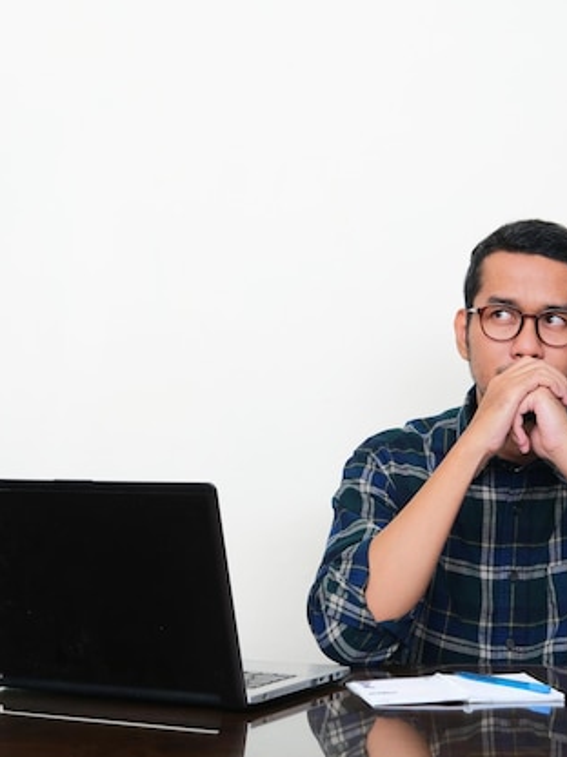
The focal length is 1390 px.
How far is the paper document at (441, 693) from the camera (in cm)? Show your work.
Opposite edges: (349, 690), (558, 690)
Physical size ≈ 23.2 cm
Apparent size = 558 - 349 = 209 px
Distance from the camera = focal length · physical size / apparent size = 1390 · 23.2 / 209 = 154.3 cm
